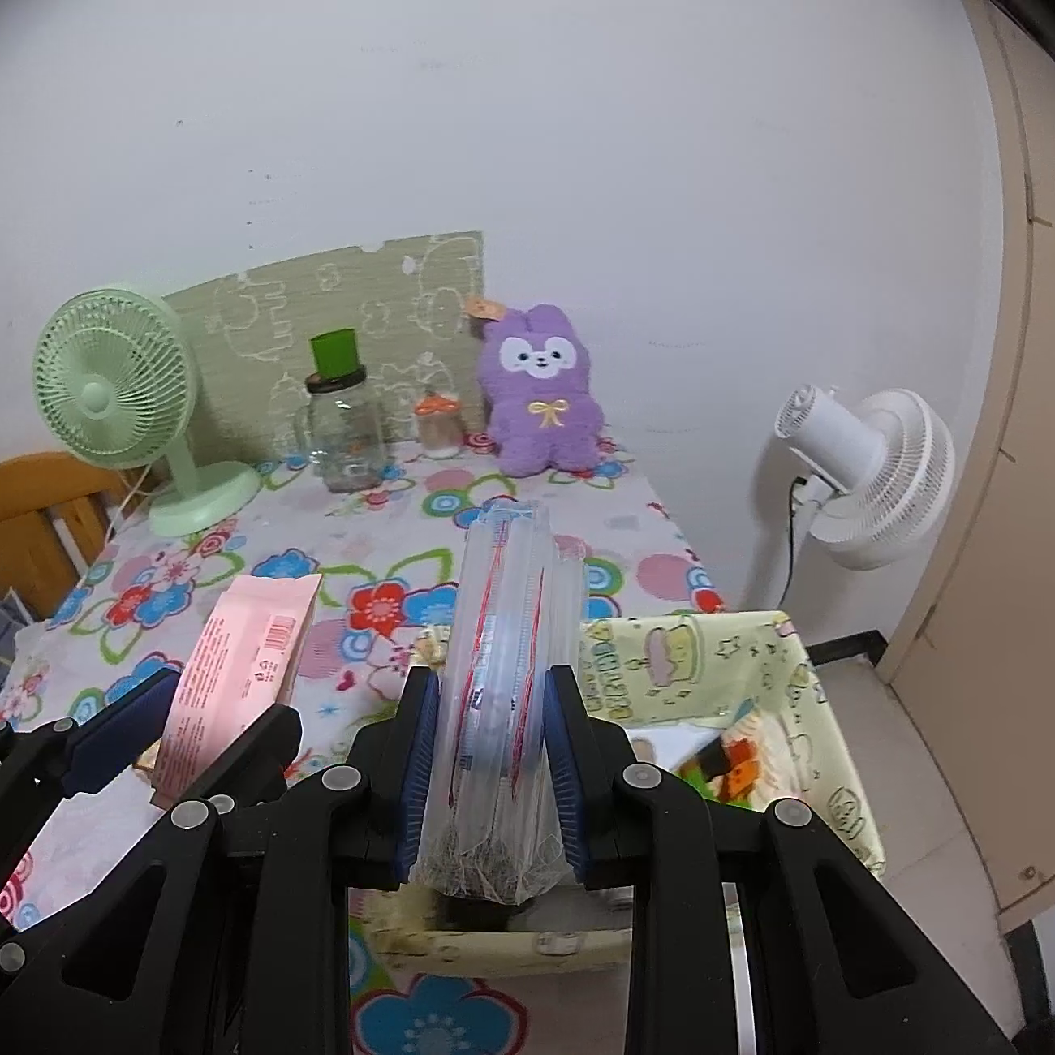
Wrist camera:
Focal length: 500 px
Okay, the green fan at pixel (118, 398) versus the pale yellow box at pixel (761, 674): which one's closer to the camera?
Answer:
the pale yellow box
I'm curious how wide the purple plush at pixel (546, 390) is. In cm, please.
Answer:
approximately 13.2 centimetres
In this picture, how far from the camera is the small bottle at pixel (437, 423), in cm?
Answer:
approximately 60.2 centimetres
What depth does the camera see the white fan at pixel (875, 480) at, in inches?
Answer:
approximately 20.9 inches
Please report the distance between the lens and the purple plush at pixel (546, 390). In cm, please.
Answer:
approximately 54.8 centimetres
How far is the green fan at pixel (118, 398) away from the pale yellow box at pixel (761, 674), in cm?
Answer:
approximately 60.0 centimetres
